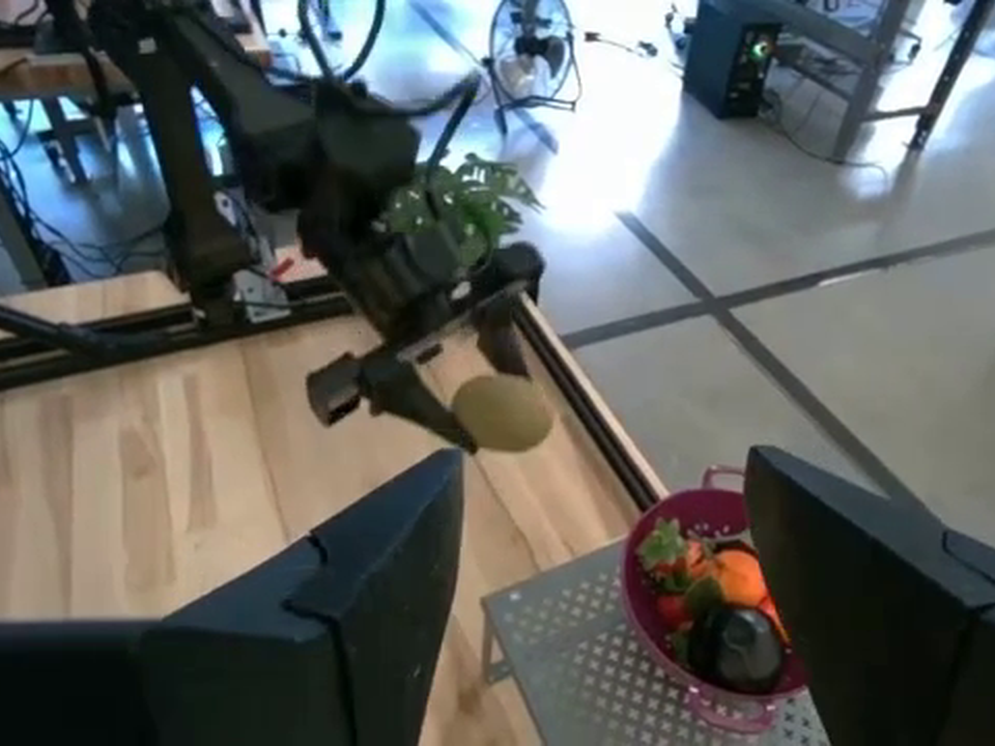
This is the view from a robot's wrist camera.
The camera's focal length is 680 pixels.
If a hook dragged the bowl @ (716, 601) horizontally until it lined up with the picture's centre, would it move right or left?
left

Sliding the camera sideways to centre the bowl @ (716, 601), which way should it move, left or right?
right

